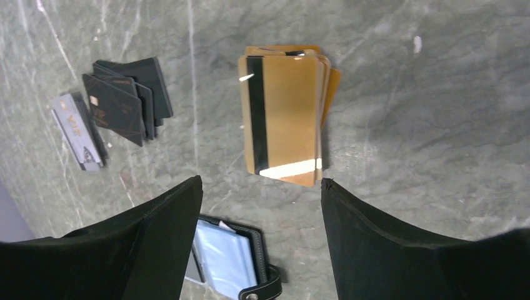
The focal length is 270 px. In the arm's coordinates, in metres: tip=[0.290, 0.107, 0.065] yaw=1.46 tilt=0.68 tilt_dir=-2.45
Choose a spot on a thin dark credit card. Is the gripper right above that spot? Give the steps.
Thin dark credit card: pixel (115, 105)
Going straight down, the gripper lands at: (294, 153)
Offset right in the image ≈ -0.202 m
Offset up in the image ≈ 0.006 m
Image right, in the arm's axes = (cos(yaw), sin(yaw)) = (cos(1.46), sin(1.46)) = (0.111, 0.994)
Image up, in the arm's axes = (-sin(yaw), cos(yaw)) = (-0.994, 0.111)
Move = offset right * image right + offset up * image up = -0.202 * (0.111, 0.994) + 0.006 * (-0.994, 0.111) = (-0.028, -0.200) m
Target = tip + move = (0.290, 0.107) + (-0.028, -0.200) = (0.262, -0.093) m
Distance to move = sqrt((-0.028)^2 + (-0.200)^2) = 0.202 m
Lined up (within 0.02 m)? 0.202 >= 0.02, so no
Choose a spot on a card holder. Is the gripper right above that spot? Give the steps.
Card holder: pixel (267, 270)
Going straight down, the gripper lands at: (294, 153)
Offset right in the image ≈ -0.028 m
Offset up in the image ≈ -0.136 m
Image right, in the arm's axes = (cos(yaw), sin(yaw)) = (cos(1.46), sin(1.46)) = (0.111, 0.994)
Image up, in the arm's axes = (-sin(yaw), cos(yaw)) = (-0.994, 0.111)
Move = offset right * image right + offset up * image up = -0.028 * (0.111, 0.994) + (-0.136) * (-0.994, 0.111) = (0.132, -0.043) m
Target = tip + move = (0.290, 0.107) + (0.132, -0.043) = (0.422, 0.064) m
Distance to move = sqrt(0.132^2 + (-0.043)^2) = 0.139 m
Lined up (within 0.02 m)? 0.139 >= 0.02, so no
